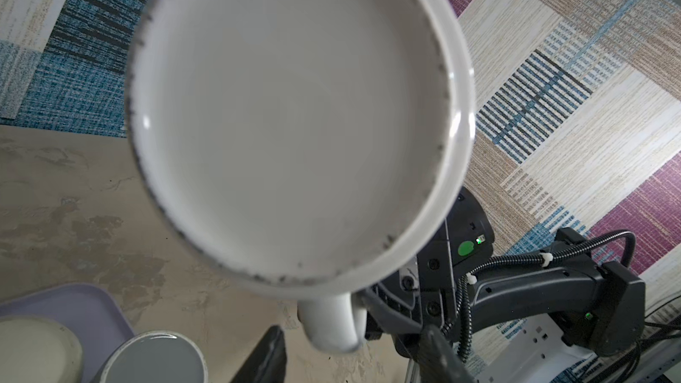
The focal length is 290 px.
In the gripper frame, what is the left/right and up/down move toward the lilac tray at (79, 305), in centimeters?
The gripper should go 29.8 cm left and 16.8 cm down.
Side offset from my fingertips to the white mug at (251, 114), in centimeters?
Roughly 2.2 cm left.
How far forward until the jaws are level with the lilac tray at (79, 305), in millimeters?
The lilac tray at (79, 305) is 162 mm ahead.
